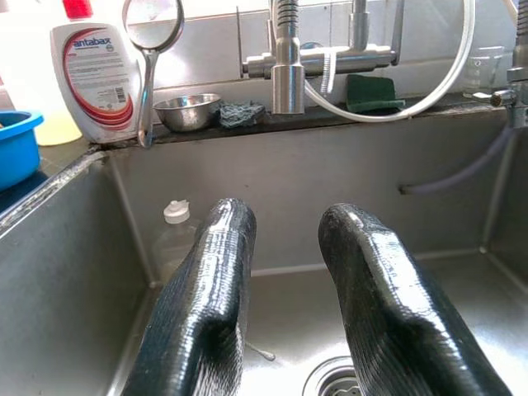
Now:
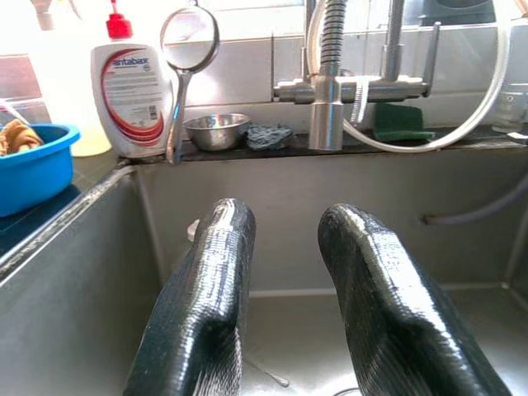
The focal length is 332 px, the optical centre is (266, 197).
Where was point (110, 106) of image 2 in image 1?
[75, 89]
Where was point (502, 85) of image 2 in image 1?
[470, 50]
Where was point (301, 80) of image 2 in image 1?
[269, 54]
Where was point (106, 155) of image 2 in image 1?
[76, 142]
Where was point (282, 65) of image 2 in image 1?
[249, 40]
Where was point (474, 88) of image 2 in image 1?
[443, 56]
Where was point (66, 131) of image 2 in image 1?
[28, 116]
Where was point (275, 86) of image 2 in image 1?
[244, 61]
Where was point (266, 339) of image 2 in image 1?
[252, 317]
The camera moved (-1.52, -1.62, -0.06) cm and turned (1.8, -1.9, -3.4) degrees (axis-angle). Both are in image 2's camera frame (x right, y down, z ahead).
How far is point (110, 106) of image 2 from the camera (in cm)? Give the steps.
Same point in image 1: (75, 89)
Lens distortion: small
With the camera's turn undone = (75, 89) rotated by (-1.8, 1.9, 3.4) degrees = (97, 92)
Disparity in y = 92 − 106 = -14 px
Pixels from centre = 92 − 197 = -105 px
Depth = (focal length × move down − pixels from centre × move ahead) ÷ disparity = (332 × (-1.62) − (-105) × (-0.06)) ÷ (-14) = (-537.84 − 6.3) ÷ (-14) = -544.14 ÷ (-14) = 38.9 cm
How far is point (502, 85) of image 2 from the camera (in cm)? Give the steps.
Same point in image 1: (470, 50)
Lens distortion: small
With the camera's turn undone = (470, 50) rotated by (-1.8, 1.9, 3.4) degrees = (491, 72)
Disparity in y = 72 − 85 = -13 px
Pixels from centre = 72 − 197 = -125 px
Depth = (focal length × move down − pixels from centre × move ahead) ÷ disparity = (332 × (-1.62) − (-125) × (-0.06)) ÷ (-13) = (-537.84 − 7.5) ÷ (-13) = -545.34 ÷ (-13) = 41.9 cm
